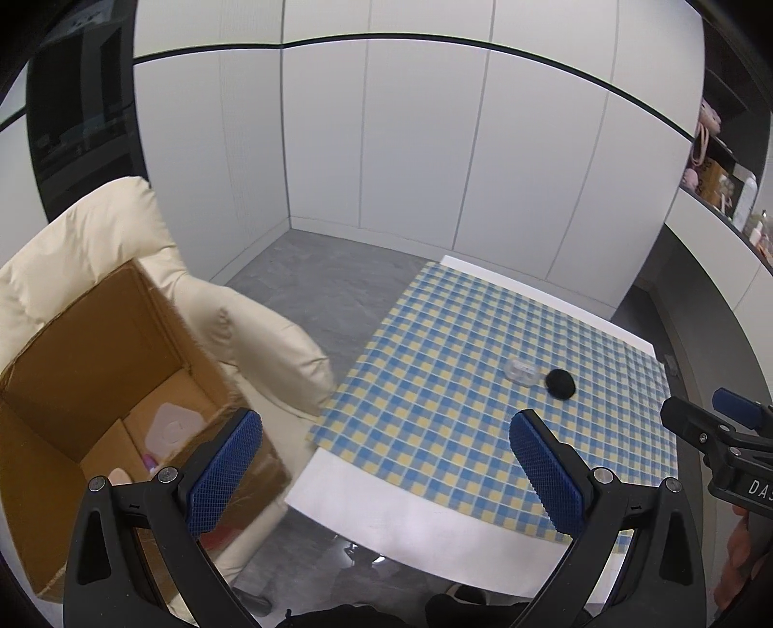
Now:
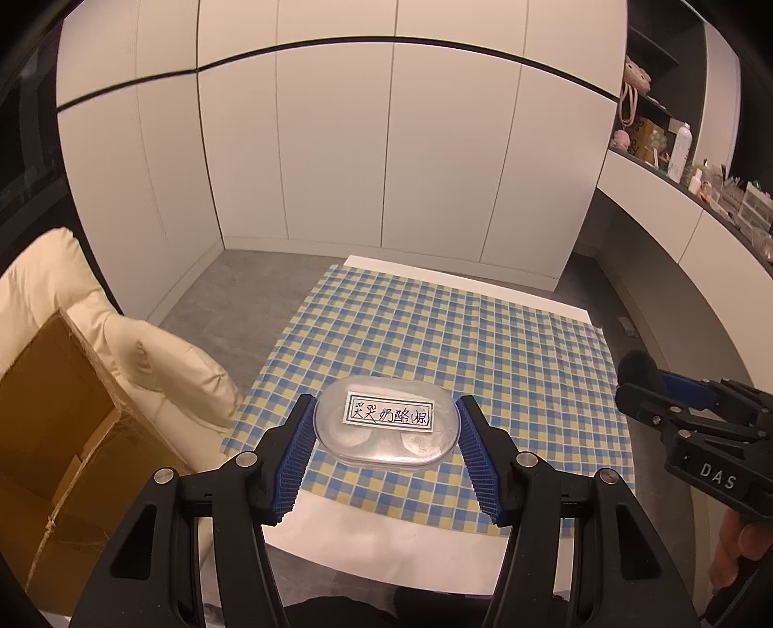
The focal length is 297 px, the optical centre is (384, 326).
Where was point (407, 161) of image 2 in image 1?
[490, 170]
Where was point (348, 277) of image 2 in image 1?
[446, 277]
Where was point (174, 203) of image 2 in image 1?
[247, 175]
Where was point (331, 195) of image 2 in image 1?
[410, 192]
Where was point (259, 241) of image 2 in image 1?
[328, 226]
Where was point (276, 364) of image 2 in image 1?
[377, 355]
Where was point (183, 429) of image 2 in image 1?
[258, 408]
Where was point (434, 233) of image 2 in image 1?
[506, 245]
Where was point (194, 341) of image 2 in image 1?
hidden
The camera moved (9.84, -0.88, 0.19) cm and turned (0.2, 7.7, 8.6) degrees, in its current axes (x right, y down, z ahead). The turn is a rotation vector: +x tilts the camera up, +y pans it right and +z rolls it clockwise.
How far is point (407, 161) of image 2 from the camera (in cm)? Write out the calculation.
In image 1: (490, 170)
Lens distortion: too large to triangulate
Depth by eye ~ 105.4 cm
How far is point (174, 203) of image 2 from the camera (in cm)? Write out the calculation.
In image 1: (247, 175)
Lens distortion: too large to triangulate
Depth by eye ~ 99.4 cm
